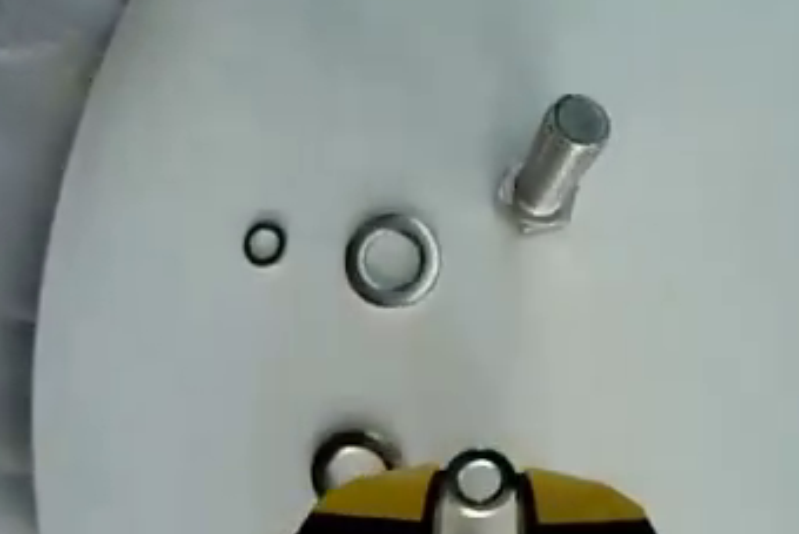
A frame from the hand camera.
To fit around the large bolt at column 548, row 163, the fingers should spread 0.7 inches.
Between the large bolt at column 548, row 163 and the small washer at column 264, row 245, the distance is 4.4 inches.
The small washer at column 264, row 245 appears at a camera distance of 7.3 inches.
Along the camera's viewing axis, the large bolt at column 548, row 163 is 5.8 inches out.
